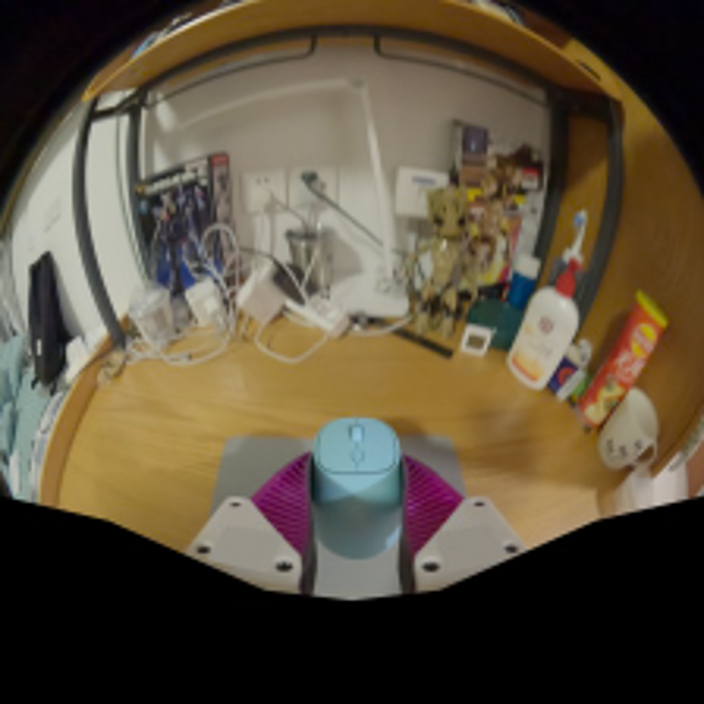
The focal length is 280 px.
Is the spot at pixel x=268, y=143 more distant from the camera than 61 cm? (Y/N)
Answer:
N
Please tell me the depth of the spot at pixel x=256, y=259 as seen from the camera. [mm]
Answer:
522 mm
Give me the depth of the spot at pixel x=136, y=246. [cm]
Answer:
45.7 cm
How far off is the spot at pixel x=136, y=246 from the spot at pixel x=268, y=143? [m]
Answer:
0.391 m
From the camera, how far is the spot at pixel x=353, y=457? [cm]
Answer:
13.5 cm
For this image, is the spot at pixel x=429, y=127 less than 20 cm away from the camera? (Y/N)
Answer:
N
